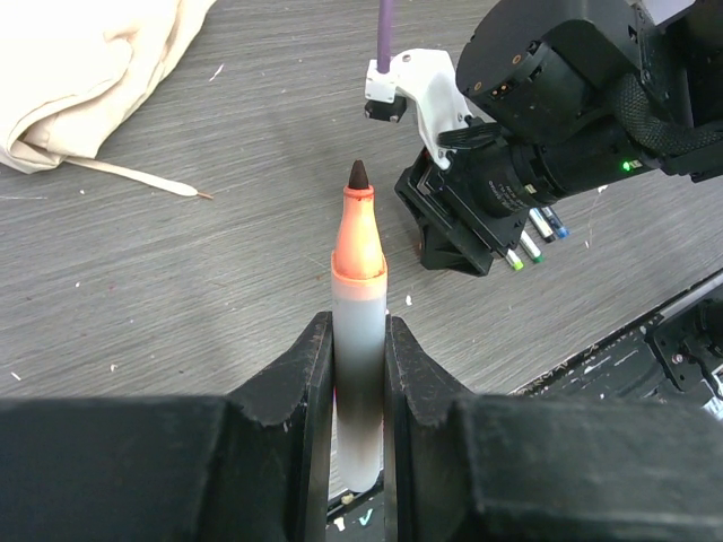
What's the camera's distance to the point at (650, 307) in cm? Answer in JSON. Answer: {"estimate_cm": 49.6}
How far is the point at (446, 309) from me, looking through this camera in cm? Answer in JSON. Answer: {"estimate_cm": 40.8}
the depth at the point at (162, 229) in cm? Answer in JSON. Answer: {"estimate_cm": 34.5}
Which has the larger depth value, the point at (487, 340) or the point at (624, 36)? Answer in JSON. Answer: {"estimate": "point at (487, 340)"}
The point at (516, 311) is how far from the camera in cm? Answer in JSON. Answer: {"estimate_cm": 43.3}
need distance the point at (162, 229) to the point at (624, 36)
(Unit: cm) Answer in JSON. Answer: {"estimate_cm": 32.0}
